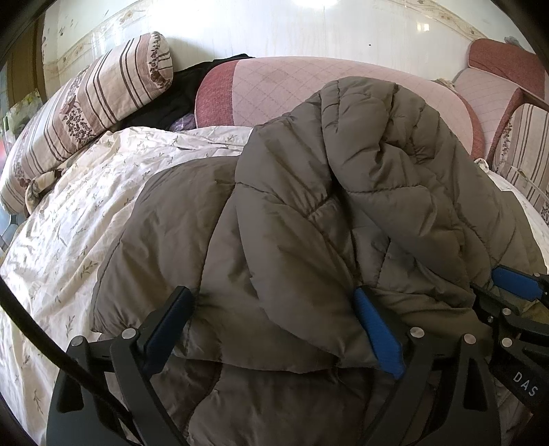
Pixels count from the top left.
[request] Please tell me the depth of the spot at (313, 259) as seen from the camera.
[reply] Roughly 4.0 inches.
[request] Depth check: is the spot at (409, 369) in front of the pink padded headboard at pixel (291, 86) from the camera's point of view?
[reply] Yes.
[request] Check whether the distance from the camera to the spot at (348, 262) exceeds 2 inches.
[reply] Yes.
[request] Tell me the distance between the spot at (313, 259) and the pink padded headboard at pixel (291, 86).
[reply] Roughly 15.1 inches.
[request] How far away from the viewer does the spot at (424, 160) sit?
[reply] Roughly 5.1 inches.
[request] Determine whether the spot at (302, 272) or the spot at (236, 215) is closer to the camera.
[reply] The spot at (302, 272).
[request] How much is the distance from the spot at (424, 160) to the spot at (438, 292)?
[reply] Roughly 4.1 inches.
